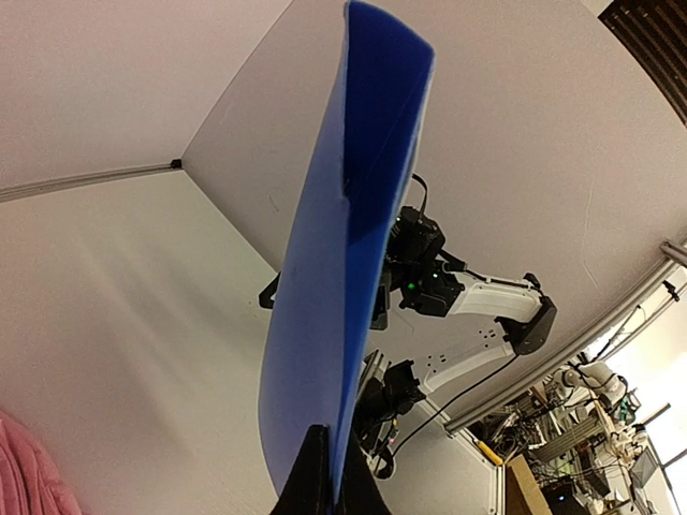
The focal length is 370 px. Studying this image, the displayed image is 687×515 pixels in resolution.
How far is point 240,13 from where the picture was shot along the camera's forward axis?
2.172 feet

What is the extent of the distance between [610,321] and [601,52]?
599mm

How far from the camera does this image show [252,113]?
2.809 ft

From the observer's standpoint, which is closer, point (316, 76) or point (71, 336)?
point (71, 336)

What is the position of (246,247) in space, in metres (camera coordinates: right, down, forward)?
(-0.218, -0.008, 0.889)

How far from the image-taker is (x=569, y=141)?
0.63m

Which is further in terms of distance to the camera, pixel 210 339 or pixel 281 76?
pixel 281 76

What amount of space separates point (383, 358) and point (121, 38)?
0.92 metres

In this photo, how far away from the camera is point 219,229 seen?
33.94 inches

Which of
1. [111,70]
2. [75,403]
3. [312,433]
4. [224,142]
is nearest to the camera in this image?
[312,433]

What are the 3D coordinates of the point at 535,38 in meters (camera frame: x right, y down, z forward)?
(0.418, -0.443, 0.594)

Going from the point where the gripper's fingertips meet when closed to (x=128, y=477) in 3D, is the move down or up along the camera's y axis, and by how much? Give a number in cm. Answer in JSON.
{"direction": "down", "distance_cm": 23.8}

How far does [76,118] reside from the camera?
531 millimetres

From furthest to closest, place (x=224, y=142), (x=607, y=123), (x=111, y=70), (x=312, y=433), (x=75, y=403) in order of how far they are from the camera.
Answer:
1. (x=224, y=142)
2. (x=607, y=123)
3. (x=111, y=70)
4. (x=75, y=403)
5. (x=312, y=433)

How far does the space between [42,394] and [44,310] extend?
133 mm

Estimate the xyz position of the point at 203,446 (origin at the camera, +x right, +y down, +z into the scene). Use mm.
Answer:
(-193, 289, 463)

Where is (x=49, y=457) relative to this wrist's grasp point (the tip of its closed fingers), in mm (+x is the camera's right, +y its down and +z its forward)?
(-336, 192, 197)

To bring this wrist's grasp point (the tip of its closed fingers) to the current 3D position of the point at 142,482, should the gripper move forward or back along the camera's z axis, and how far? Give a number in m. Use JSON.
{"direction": "forward", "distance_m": 0.268}

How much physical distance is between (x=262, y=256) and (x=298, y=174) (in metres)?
0.24

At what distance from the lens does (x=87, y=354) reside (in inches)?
16.94

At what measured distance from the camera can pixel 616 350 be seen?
88.55 inches

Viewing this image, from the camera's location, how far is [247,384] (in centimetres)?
60.6

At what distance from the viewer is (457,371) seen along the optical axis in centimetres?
65.3

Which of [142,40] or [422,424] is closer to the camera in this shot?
[142,40]

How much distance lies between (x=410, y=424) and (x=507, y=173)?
0.62 m

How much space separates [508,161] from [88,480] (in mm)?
887

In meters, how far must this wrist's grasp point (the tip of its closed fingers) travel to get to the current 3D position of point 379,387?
0.78
